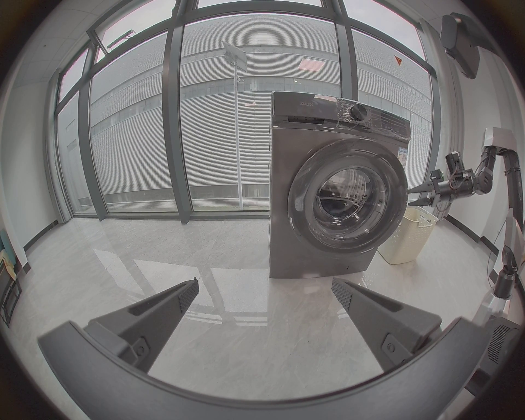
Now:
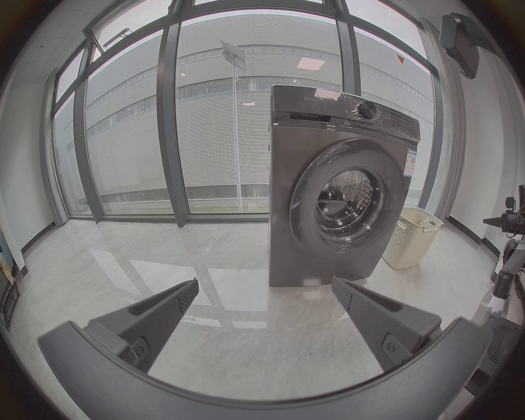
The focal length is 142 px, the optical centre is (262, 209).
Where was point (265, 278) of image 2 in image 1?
[266, 271]
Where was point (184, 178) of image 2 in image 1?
[188, 177]
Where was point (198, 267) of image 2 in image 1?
[200, 261]
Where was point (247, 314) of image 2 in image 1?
[248, 305]
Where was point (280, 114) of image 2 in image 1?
[279, 118]
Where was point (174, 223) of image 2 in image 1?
[177, 220]
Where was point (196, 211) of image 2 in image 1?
[199, 209]
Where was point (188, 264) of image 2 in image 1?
[190, 261]
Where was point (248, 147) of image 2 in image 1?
[249, 147]
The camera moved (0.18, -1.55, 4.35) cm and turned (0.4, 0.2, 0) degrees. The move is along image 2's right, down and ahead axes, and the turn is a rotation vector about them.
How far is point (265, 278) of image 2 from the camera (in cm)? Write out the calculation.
Same point in image 1: (266, 271)
Lens distortion: small
Without the rotation = (266, 271) rotated by (-0.4, -0.2, 0) degrees = (266, 272)
Parallax in y = 272 - 278 = -6 px, too small to triangulate
Estimated depth ≈ 72.8 cm
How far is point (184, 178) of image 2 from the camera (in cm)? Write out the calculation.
Same point in image 1: (188, 177)
Lens distortion: too large to triangulate
Estimated depth ≈ 118.5 cm
